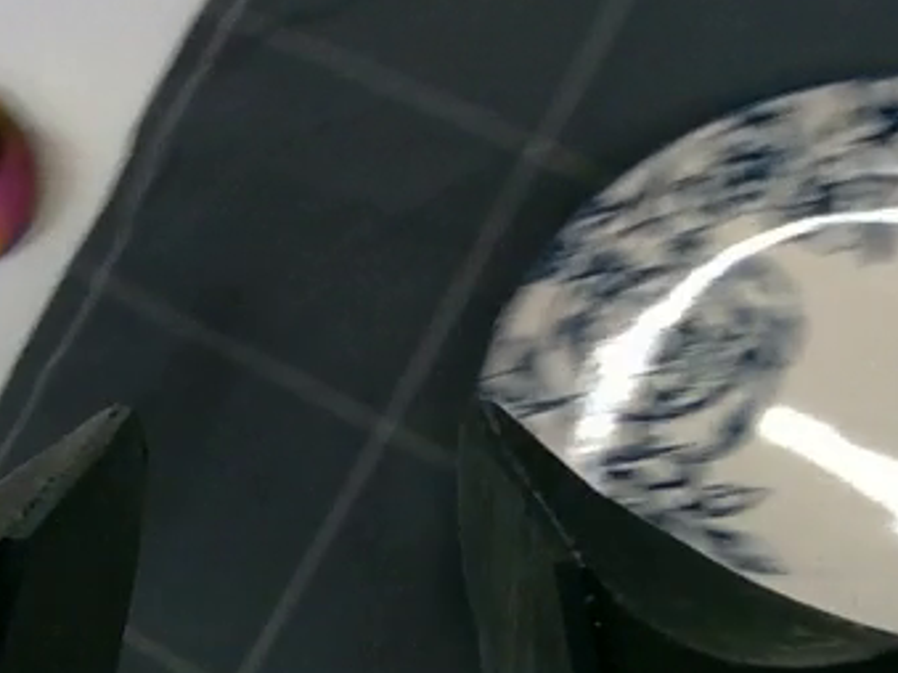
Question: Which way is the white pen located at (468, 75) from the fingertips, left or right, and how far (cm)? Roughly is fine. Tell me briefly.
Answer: This image doesn't seem to have a white pen in it.

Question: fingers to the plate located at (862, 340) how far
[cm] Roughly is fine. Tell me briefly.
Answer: The separation between the fingertips and the plate located at (862, 340) measures 18 cm.

